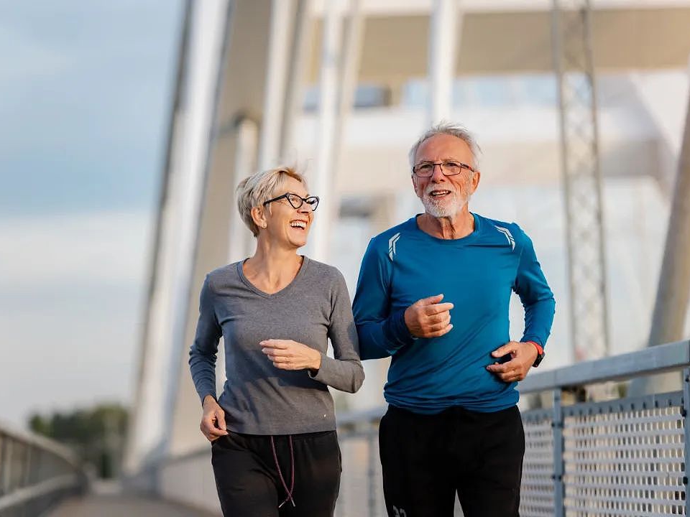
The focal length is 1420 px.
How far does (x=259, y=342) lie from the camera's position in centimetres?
422

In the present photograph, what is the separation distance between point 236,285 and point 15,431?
359 inches

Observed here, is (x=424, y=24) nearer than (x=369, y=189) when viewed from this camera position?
Yes

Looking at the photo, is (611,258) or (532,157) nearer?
(532,157)

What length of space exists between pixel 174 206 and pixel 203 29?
58.9 ft

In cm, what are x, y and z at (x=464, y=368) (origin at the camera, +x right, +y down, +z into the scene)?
(34, 31, 407)

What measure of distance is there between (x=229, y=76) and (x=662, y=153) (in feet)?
35.9

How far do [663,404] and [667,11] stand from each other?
2098cm

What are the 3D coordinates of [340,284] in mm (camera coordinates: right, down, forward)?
(-14, 79, 4289)

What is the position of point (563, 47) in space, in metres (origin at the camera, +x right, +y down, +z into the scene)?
(3.68, -3.57, 23.94)

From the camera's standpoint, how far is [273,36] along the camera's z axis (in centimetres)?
1810

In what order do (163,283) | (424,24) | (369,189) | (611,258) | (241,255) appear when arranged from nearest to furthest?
(241,255) → (424,24) → (369,189) → (163,283) → (611,258)

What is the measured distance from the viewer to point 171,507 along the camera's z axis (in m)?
20.9

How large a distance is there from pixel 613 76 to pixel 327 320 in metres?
31.0

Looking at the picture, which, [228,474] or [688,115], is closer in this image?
[228,474]

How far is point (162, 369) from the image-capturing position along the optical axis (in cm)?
4634

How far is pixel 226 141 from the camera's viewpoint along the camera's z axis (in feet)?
70.1

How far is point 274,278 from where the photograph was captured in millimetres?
4318

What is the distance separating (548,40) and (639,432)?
2264cm

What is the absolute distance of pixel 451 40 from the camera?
14937 mm

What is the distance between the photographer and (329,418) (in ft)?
14.1

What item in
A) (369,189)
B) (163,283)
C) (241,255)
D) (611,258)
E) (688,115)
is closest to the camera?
(688,115)

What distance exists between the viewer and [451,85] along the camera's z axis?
1483cm
